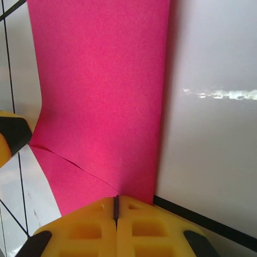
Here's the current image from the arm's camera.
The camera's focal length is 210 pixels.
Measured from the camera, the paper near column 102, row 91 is 90 millimeters away.
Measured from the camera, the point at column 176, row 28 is 67 millimeters away.
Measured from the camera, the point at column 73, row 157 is 115 millimeters away.
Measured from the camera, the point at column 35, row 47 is 127 millimeters away.
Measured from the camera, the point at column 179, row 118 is 71 millimeters away.
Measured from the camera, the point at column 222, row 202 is 65 millimeters away.
